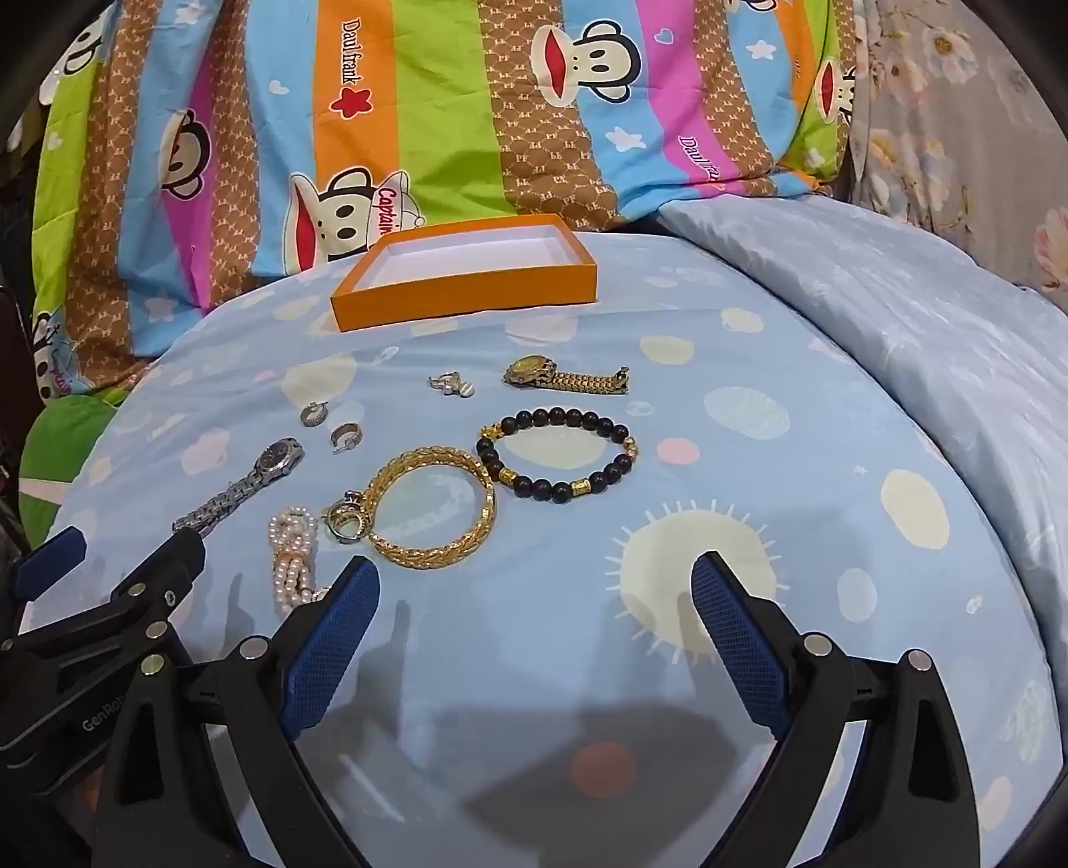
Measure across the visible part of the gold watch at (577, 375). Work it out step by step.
Physical size ≈ 6.7 cm
Opposite edges: (507, 369), (628, 380)
Size in pixels = √((628 - 507)² + (380 - 369)²) = 121 px
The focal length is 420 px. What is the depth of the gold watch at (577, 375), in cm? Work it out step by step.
Depth = focal length × physical size / size in pixels = 420 × 6.7 / 121 = 23.3 cm
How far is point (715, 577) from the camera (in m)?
0.099
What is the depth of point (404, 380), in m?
0.236
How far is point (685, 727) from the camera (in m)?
0.101
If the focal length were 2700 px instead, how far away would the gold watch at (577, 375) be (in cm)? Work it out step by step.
Depth = focal length × physical size / size in pixels = 2700 × 6.7 / 121 = 149.5 cm
